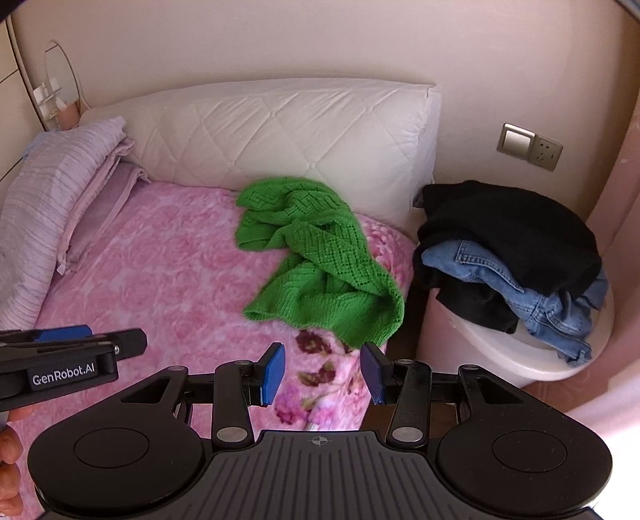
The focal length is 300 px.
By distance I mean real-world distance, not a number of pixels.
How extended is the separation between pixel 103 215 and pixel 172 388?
972 mm

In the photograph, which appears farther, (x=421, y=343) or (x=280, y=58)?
(x=421, y=343)

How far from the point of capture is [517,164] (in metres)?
0.62

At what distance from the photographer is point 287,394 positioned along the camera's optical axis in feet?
1.52

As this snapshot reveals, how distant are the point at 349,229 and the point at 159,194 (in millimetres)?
641

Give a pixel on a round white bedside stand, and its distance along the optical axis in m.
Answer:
[472,344], 0.497 m

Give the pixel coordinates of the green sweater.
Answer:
(320, 264)

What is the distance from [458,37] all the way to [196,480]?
0.77 m

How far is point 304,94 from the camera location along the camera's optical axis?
0.60 meters

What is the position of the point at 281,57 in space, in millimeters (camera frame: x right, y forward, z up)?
(-101, 643, 593)

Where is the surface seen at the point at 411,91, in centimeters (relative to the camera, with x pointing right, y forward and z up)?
(20.3, 54.8, 41.3)

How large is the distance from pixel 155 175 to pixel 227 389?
1020mm

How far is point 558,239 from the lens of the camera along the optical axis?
382 mm

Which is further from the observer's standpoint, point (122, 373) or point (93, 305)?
point (93, 305)

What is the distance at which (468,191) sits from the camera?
23.86 inches

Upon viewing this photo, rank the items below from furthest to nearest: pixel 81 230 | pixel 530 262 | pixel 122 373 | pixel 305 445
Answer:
pixel 81 230
pixel 122 373
pixel 530 262
pixel 305 445

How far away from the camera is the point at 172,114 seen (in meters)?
0.70

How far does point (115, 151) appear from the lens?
706mm

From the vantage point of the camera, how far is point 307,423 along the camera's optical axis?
44.4 cm
